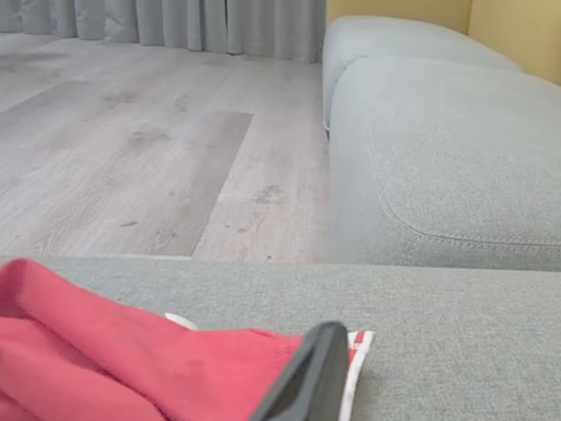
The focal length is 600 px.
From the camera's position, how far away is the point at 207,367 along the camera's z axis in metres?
0.232

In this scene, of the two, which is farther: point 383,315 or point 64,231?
point 64,231

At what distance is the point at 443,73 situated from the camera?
1213mm

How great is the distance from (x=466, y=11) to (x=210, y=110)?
1178 mm

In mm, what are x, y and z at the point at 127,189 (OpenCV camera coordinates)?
(-344, -41, 1591)

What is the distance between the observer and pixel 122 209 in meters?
1.473

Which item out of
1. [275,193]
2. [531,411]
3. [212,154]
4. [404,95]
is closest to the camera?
[531,411]

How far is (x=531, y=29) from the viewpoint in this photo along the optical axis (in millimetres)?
1798

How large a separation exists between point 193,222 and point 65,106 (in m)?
1.098

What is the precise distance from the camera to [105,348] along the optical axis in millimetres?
210

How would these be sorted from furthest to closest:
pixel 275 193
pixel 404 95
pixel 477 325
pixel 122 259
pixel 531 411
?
pixel 275 193 > pixel 404 95 > pixel 122 259 > pixel 477 325 > pixel 531 411

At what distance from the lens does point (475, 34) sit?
2500 mm

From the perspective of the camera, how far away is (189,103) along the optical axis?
245.0 cm

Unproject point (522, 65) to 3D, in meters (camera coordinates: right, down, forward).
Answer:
(0.749, -0.471, 1.830)

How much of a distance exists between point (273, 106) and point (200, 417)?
7.629 feet

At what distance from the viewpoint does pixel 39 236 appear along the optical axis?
4.359ft

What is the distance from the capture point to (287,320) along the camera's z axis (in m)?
0.320

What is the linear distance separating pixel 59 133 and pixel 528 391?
192.4 cm

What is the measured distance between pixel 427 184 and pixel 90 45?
3.105 m

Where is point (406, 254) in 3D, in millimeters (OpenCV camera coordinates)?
(117, 40, 563)

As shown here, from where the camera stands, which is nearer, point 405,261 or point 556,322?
point 556,322

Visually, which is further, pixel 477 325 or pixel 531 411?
pixel 477 325

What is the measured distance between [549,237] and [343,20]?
211.4 centimetres
